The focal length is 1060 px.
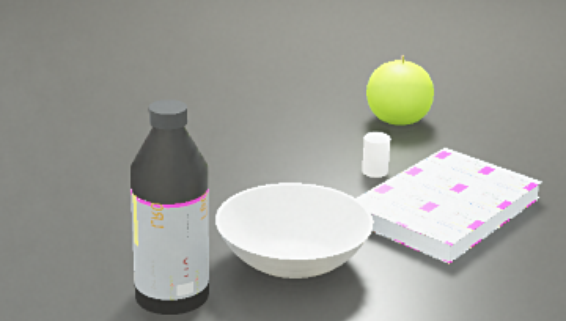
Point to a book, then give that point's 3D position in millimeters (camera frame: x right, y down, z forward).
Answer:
[447, 203], at (164, 43, 1048)

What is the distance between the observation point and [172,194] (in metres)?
0.850

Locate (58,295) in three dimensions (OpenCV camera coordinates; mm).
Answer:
(-190, 115, 924)

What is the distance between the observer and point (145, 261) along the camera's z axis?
0.883 m

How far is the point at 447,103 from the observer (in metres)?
1.338

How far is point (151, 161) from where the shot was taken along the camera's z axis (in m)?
0.849

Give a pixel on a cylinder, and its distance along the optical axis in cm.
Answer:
(376, 154), 112.8 cm

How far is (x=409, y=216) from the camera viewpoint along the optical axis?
1.022 meters

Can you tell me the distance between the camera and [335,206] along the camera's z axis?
1.015 metres

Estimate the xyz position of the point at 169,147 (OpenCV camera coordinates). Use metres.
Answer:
(-0.089, -0.011, 0.847)

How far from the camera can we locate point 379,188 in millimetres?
1075

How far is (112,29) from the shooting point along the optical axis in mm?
1549

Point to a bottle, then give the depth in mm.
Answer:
[170,214], 858 mm
